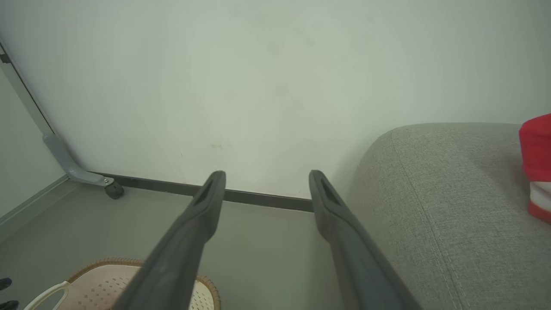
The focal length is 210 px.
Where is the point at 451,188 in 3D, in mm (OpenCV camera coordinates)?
(187, 19, 217)

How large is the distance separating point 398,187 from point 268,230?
1.337ft

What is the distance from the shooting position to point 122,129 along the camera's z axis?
0.637m

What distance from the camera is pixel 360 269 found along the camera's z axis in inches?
2.43

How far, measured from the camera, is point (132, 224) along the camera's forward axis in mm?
646

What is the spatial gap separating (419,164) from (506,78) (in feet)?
0.873

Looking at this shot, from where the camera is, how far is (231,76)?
0.463m

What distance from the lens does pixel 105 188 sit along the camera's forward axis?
2.384 feet

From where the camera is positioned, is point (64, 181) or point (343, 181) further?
point (64, 181)

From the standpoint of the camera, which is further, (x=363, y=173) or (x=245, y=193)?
(x=245, y=193)

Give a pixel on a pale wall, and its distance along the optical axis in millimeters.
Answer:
(258, 85), 461 millimeters

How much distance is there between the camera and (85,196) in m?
0.759

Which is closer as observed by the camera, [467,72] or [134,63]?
[467,72]

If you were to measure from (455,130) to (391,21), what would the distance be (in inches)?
8.06

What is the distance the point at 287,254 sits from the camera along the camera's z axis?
539mm

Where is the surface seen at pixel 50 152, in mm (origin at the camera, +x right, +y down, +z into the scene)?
(-787, -63, 704)

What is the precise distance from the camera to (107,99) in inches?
22.99

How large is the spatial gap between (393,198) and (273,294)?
13.75 inches
